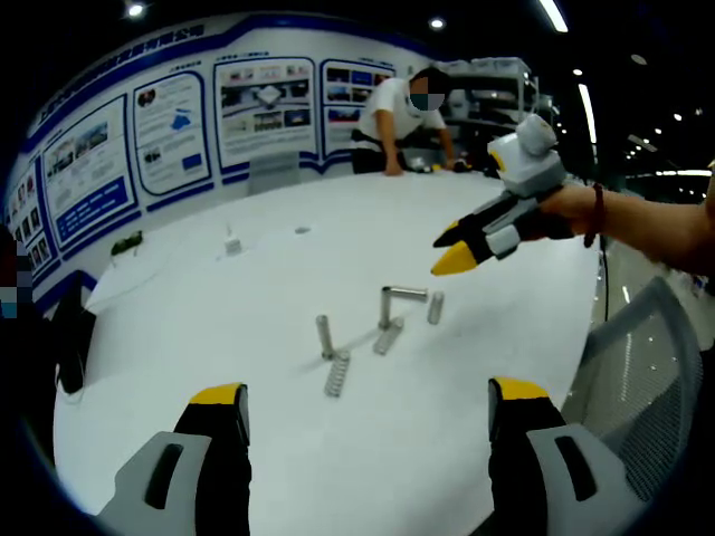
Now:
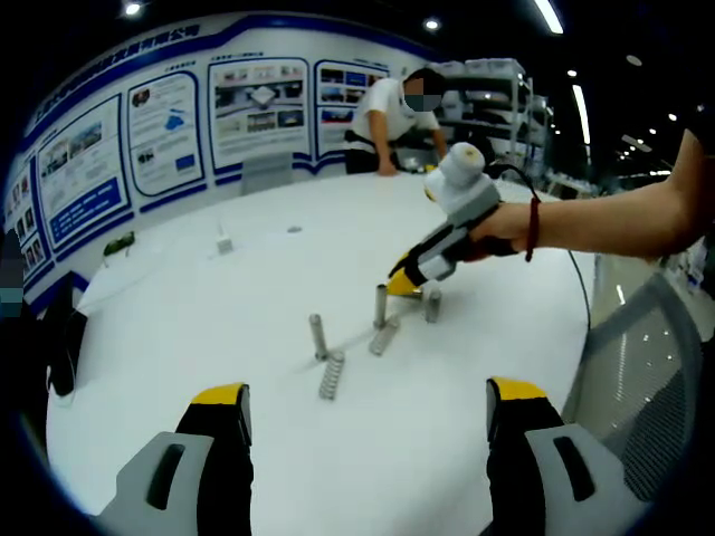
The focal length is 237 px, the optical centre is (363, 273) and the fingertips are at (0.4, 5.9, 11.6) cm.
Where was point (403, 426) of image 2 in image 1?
[406, 424]
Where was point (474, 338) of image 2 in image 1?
[477, 340]
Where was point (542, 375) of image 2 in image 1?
[544, 375]
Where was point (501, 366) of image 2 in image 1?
[503, 367]
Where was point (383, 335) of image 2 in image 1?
[387, 335]
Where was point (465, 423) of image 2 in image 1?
[467, 423]
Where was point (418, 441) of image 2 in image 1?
[420, 439]
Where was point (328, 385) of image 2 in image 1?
[334, 383]
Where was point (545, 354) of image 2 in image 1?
[548, 354]
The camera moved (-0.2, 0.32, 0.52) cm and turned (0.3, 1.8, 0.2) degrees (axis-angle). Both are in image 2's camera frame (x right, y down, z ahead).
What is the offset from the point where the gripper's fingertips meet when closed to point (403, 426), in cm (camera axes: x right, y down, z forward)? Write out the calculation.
In image 1: (406, 424)
Lens distortion: too large to triangulate
Estimated depth ≈ 17.6 cm
Right of the camera ≈ 3.6 cm
Down from the camera ≈ 13.4 cm
Offset = (right, down, depth) - fingertips = (3.6, 13.4, 17.6) - (0.4, 5.9, 11.6) = (3.2, 7.5, 6.0) cm
Between the fingers? no
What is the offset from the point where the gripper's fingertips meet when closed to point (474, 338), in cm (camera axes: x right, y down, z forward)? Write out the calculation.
In image 1: (477, 340)
Lens distortion: too large to triangulate
Estimated depth ≈ 25.9 cm
Right of the camera ≈ 13.5 cm
Down from the camera ≈ 7.9 cm
Offset = (right, down, depth) - fingertips = (13.5, 7.9, 25.9) - (0.4, 5.9, 11.6) = (13.1, 2.0, 14.3) cm
Between the fingers? no
